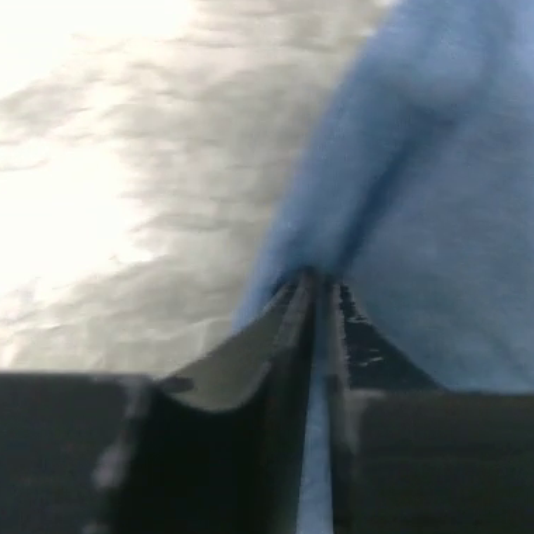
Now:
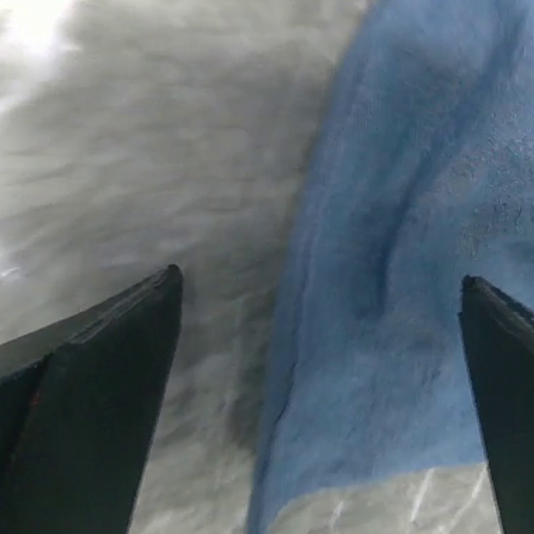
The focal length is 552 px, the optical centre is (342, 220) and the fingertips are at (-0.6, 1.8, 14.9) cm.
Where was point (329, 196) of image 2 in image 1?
[295, 230]
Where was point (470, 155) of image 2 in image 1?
[430, 202]
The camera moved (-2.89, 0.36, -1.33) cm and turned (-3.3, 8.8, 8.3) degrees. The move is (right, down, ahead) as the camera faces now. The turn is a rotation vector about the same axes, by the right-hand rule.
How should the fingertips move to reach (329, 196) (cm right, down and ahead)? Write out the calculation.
Same point in image 1: (295, 230)
Lens distortion: small
With the camera's turn undone = (295, 230) rotated by (3.3, -8.8, -8.3) degrees = (208, 211)
Shift in x = 208 - 329 = -121 px
Pixels from centre = 208 - 342 = -134 px
Depth = (focal length · move right - pixels from centre · move ahead) / shift = (552 · (-2.89) - (-134) · (-1.33)) / (-121) = (-1595.28 - 178.22) / (-121) = -1773.5 / (-121) = 14.7 cm
Right of the camera = (x - centre x) · depth / focal length = (329 - 342) · 14.7 / 552 = -0.3 cm
Down from the camera = (y - centre y) · depth / focal length = (196 - 220) · 14.7 / 552 = -0.6 cm
From the fingertips = (right, down, depth) - fingertips = (-0.3, -0.6, 14.7) - (-0.6, 1.8, 14.9) = (0.3, -2.4, -0.2) cm
Would the fingertips close on that exact spot? no
